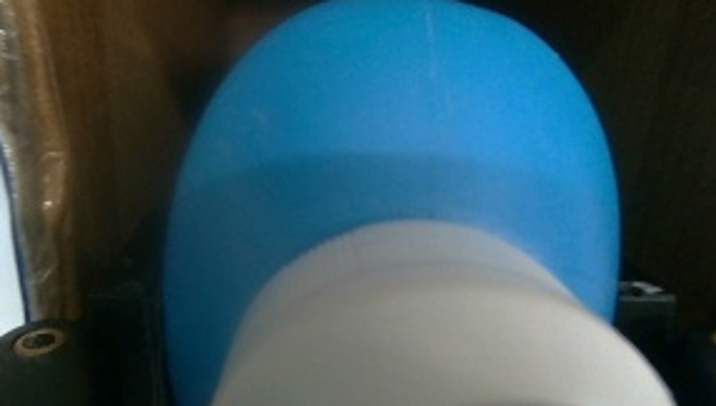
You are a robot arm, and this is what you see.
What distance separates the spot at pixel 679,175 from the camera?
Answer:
Approx. 89mm
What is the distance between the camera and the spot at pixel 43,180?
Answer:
Approx. 63mm
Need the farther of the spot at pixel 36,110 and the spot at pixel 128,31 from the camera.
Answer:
The spot at pixel 128,31
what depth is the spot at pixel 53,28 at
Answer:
Approx. 62mm
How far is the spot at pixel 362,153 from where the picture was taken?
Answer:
Approx. 78mm
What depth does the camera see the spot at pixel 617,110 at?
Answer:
Approx. 96mm
